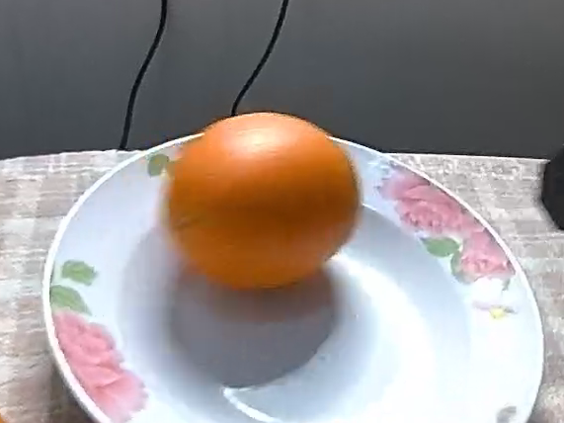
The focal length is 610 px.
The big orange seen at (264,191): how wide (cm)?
6.8 cm, roughly.
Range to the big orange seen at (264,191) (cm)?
Its depth is about 19.9 cm.
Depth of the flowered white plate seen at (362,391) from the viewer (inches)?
Roughly 8.5 in from the viewpoint.
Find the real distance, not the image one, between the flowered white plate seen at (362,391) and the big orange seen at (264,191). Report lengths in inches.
Roughly 3.1 in in a straight line.
